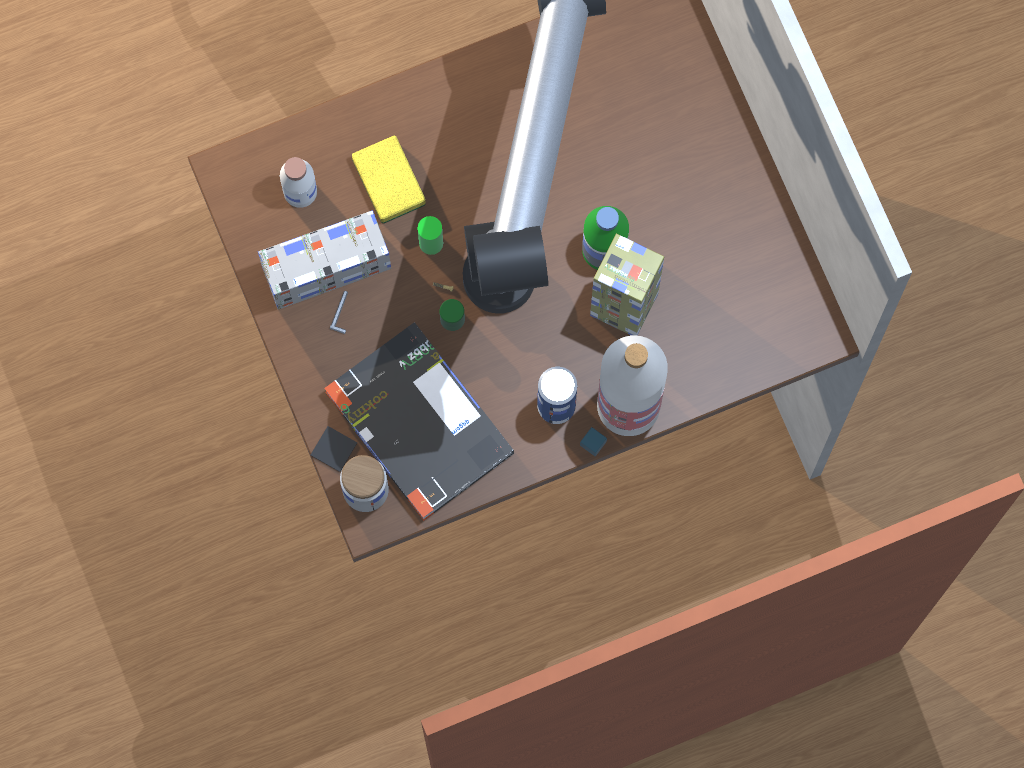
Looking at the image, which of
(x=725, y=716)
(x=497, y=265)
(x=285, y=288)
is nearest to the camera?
(x=497, y=265)

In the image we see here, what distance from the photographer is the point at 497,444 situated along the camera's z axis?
4.750 m

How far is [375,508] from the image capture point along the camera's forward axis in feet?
15.563

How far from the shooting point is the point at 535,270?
13.992 feet

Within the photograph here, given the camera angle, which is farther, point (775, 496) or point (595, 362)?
point (775, 496)

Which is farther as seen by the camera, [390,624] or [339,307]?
[390,624]

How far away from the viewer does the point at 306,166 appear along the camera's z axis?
15.623ft

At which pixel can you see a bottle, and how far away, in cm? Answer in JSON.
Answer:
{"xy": [298, 182], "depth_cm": 475.6}

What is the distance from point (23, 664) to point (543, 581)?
85.5cm

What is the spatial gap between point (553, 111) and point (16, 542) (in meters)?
1.654

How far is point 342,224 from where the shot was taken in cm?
475.8

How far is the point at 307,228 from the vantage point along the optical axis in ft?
15.898

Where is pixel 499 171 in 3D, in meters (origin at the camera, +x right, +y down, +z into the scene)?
(-0.018, -0.299, 4.864)

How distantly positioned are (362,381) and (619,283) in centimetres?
40.6

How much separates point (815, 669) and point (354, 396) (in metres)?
0.976

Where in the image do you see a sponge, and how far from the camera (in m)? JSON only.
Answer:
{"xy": [388, 179], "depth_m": 4.834}

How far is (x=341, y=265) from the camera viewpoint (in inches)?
186.82

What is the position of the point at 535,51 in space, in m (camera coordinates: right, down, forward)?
(0.030, -0.426, 4.423)

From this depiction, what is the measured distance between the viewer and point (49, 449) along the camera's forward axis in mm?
5681
